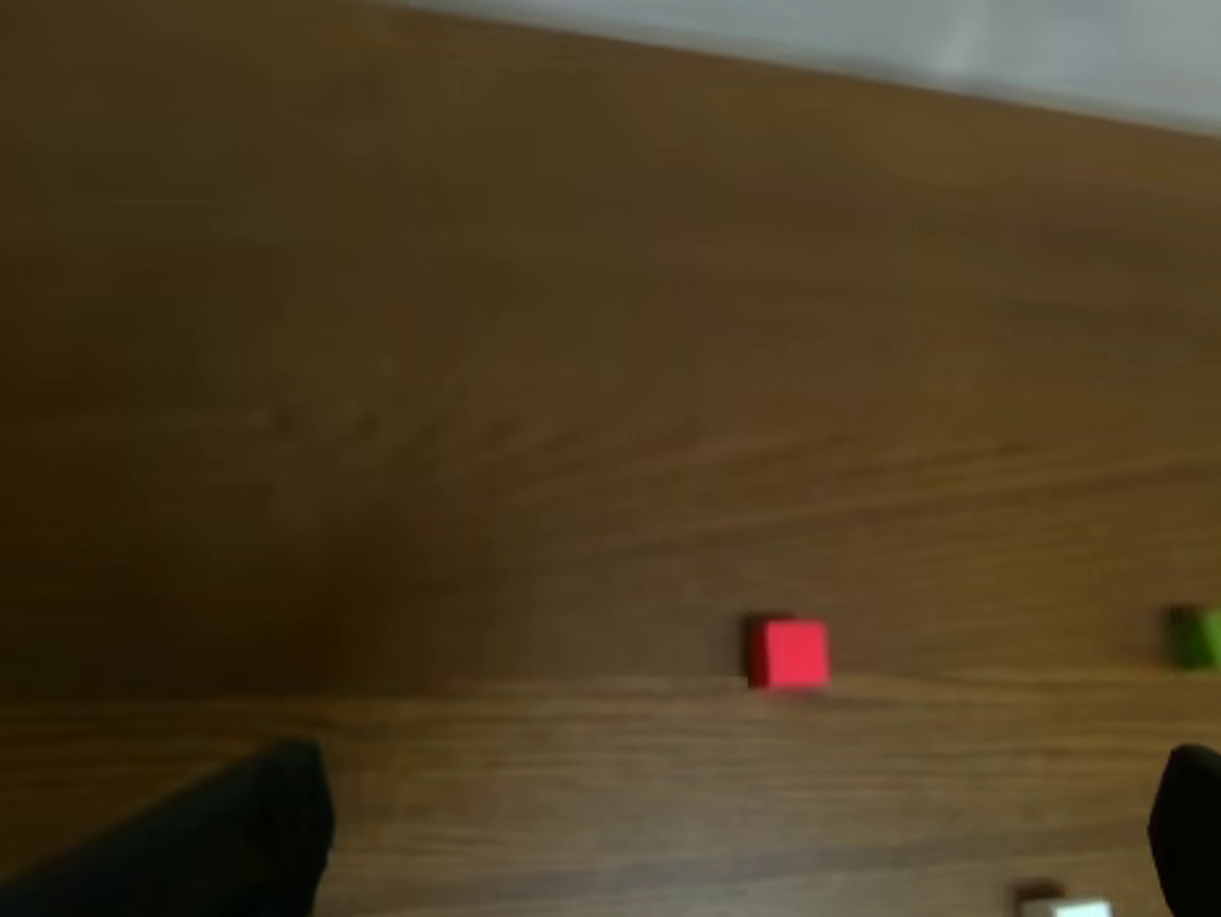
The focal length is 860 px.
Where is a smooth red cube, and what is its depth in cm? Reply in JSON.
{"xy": [791, 646], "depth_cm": 36.4}
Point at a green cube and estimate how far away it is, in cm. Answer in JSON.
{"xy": [1214, 646], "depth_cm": 44.0}
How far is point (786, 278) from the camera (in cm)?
47.2
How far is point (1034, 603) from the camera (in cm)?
43.1
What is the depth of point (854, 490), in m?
0.431
